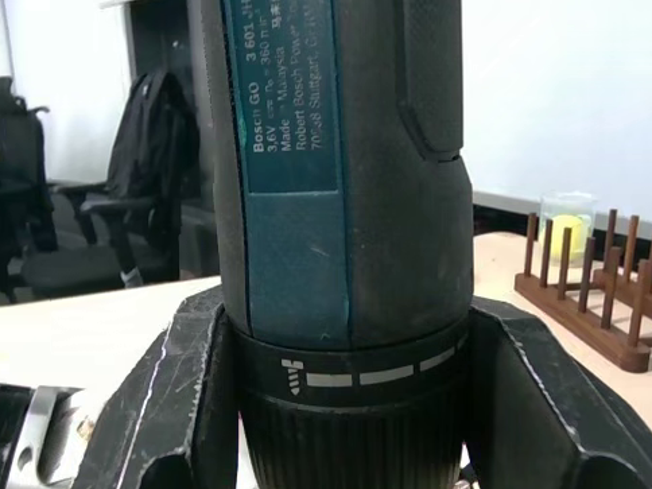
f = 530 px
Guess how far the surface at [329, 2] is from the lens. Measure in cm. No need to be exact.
6 cm
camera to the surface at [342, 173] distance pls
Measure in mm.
66 mm
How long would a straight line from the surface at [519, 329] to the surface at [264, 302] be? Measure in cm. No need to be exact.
4 cm
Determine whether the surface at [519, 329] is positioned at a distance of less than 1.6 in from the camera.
no
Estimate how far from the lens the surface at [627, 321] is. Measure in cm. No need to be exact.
55 cm
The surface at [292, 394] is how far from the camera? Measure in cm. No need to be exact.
7 cm
